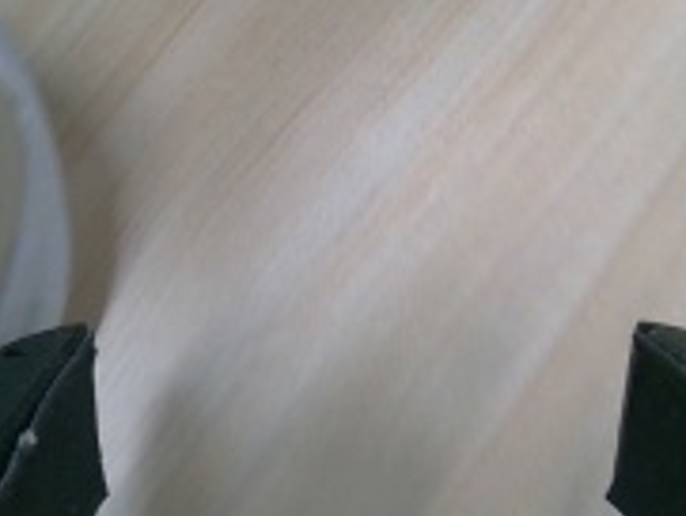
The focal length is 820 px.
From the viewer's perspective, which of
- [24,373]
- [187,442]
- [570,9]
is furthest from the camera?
[570,9]

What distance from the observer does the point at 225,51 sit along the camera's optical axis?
145 millimetres

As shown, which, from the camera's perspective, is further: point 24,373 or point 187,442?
point 187,442

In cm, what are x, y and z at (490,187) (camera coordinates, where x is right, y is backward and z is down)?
(2.5, -14.4, -1.2)

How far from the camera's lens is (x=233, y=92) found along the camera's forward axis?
0.470 ft

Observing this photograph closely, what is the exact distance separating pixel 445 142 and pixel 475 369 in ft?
0.129

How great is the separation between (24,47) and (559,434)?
0.112m

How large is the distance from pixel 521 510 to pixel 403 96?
0.072 m

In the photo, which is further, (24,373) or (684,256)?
(684,256)

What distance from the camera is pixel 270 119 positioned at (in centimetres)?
14.3

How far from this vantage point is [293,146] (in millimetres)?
142

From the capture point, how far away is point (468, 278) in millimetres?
140

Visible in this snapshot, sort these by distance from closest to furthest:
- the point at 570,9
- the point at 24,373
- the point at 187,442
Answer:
the point at 24,373, the point at 187,442, the point at 570,9

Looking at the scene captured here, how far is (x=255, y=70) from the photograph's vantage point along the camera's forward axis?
144mm

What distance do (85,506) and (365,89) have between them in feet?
0.285

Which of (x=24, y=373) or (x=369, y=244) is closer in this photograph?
(x=24, y=373)

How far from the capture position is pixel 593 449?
0.136 m

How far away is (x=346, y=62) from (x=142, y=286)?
0.172 feet

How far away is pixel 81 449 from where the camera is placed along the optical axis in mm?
88

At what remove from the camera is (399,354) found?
0.136 metres

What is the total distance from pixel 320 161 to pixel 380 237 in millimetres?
17

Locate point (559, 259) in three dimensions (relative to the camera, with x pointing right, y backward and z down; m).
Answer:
(0.036, -0.142, 0.001)

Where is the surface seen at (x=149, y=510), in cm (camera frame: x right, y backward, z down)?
(-3.1, -12.7, 4.1)
